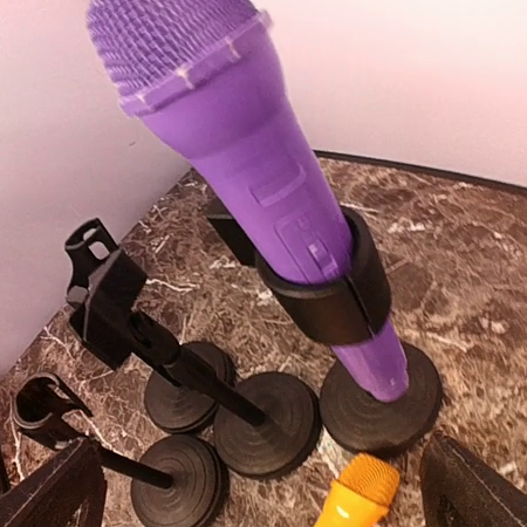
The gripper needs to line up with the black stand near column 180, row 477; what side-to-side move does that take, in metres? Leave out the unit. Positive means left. +0.078
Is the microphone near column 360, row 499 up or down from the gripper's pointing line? down
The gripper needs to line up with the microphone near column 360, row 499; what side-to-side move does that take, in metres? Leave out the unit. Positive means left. -0.068
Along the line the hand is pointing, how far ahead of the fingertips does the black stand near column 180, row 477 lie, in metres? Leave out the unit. 0.156
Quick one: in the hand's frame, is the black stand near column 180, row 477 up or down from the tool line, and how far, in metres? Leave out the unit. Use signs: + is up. -0.246
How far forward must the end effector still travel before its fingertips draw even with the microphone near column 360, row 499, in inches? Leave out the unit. 3.3
